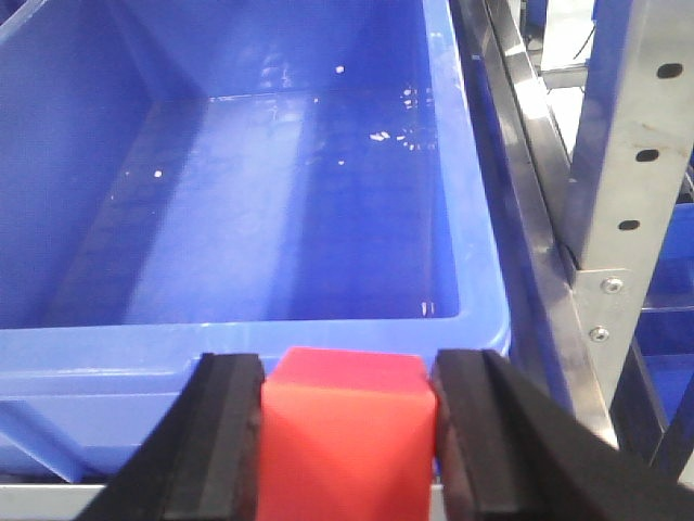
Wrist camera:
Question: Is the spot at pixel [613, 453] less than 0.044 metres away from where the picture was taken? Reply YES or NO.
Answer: NO

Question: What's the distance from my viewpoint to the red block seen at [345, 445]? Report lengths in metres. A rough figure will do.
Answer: 0.10

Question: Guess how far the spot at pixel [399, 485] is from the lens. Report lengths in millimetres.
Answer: 100

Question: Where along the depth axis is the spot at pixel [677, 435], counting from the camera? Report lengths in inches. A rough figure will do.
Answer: 18

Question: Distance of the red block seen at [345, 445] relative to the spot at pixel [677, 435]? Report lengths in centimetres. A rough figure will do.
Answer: 47

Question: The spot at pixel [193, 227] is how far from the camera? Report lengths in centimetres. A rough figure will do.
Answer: 49

